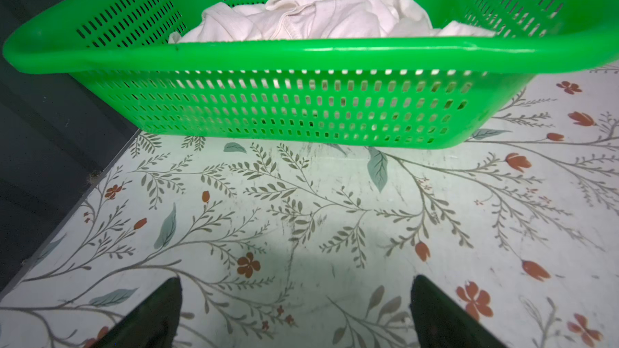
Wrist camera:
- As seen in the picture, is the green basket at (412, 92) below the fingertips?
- no
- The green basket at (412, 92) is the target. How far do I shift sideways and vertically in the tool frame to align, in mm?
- right by 67 millimetres, then up by 60 millimetres
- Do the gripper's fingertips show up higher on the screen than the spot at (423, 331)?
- yes
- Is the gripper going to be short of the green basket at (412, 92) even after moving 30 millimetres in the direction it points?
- yes
